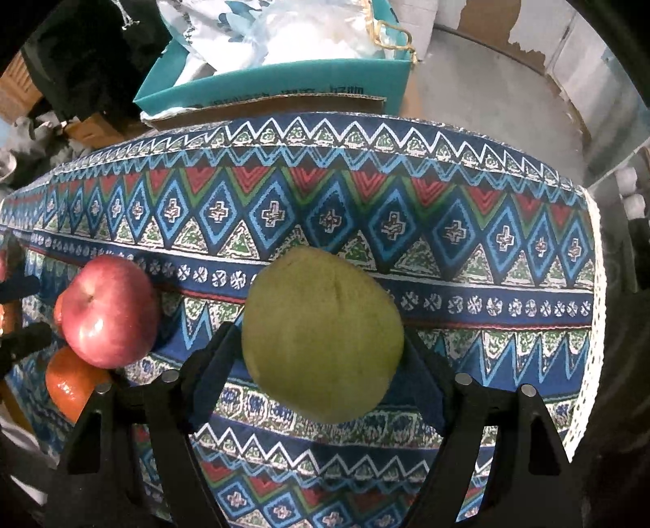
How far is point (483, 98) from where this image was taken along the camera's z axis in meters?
0.582

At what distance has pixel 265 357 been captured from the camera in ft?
0.273

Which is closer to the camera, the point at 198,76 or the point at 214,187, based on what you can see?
the point at 214,187

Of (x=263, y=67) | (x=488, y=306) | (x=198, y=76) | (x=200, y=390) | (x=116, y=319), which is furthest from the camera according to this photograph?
(x=198, y=76)

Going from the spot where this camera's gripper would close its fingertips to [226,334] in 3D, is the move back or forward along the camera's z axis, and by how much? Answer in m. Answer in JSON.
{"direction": "back", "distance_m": 0.031}

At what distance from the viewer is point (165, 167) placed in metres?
0.147

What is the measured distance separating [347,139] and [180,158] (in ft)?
0.370

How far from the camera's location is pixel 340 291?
8.4 cm

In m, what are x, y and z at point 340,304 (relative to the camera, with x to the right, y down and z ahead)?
(0.009, 0.014, 0.082)

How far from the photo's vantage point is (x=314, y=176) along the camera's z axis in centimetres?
13.9

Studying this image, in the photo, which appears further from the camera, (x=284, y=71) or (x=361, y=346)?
(x=284, y=71)

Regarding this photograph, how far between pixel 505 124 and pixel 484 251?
82.3 centimetres

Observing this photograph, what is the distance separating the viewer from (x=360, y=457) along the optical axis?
0.117 meters

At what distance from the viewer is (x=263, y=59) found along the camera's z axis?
22.6 centimetres

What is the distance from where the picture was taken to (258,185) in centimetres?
14.4

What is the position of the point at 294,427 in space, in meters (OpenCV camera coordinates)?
(-0.012, 0.099, 0.127)

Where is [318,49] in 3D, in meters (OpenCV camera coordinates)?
(0.004, -0.243, 0.209)

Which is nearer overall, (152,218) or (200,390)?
(200,390)

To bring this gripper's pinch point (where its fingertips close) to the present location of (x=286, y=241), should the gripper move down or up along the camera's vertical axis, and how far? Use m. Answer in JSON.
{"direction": "up", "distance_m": 0.049}

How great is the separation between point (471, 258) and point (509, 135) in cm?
78.8

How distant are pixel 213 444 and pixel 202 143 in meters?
0.205

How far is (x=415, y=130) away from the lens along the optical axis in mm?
130

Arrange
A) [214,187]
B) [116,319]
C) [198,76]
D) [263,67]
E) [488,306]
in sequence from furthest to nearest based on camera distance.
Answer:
[198,76] → [263,67] → [214,187] → [488,306] → [116,319]

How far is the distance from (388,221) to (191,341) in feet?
0.469

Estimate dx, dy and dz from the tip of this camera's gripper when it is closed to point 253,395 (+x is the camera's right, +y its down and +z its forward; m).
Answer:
(-0.038, 0.045, 0.006)

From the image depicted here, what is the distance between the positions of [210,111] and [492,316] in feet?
1.143

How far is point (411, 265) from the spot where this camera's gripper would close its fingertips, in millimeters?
64
